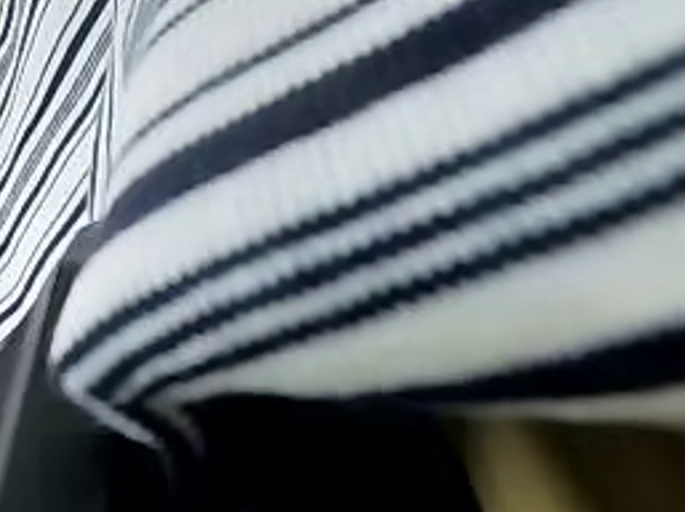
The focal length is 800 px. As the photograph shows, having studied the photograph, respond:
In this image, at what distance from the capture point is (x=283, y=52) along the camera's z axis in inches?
2.69

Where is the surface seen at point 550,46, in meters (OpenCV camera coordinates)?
(0.017, -0.018, 0.069)

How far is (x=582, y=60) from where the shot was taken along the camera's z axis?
69 mm

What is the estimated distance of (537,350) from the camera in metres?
0.070

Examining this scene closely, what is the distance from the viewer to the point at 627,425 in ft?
0.280

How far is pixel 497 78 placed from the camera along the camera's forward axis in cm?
6.9

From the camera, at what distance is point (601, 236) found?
0.227ft

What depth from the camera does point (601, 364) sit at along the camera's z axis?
0.230 feet

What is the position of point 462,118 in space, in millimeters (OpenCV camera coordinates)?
(10, -12, 69)

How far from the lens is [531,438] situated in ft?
0.281

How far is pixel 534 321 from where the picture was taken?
0.229 ft

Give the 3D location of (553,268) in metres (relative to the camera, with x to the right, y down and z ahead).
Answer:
(0.017, 0.001, 0.069)
